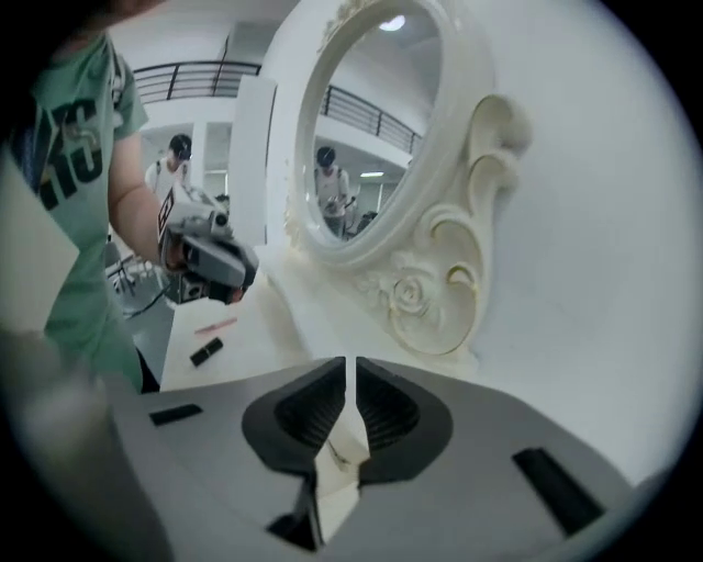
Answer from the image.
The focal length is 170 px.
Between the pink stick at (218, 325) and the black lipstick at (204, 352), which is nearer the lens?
the black lipstick
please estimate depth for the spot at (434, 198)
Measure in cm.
about 16.1 centimetres
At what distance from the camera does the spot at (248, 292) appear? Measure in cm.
about 48.3 centimetres
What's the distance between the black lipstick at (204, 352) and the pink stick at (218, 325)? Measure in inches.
about 3.9 inches
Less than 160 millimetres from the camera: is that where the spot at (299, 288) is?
no
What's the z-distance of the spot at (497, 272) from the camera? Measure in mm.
about 130 millimetres
